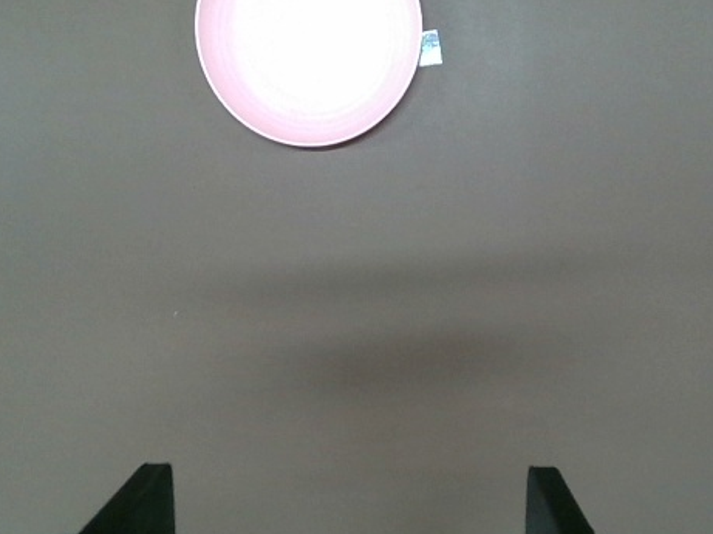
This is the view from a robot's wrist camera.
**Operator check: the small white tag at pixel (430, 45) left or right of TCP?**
Right.

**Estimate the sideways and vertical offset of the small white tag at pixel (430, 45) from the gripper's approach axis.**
4.6 cm to the right, 21.3 cm up.

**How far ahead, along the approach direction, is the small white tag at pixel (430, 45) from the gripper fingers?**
Approx. 39.3 cm.

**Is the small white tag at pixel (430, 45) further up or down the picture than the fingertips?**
Up.

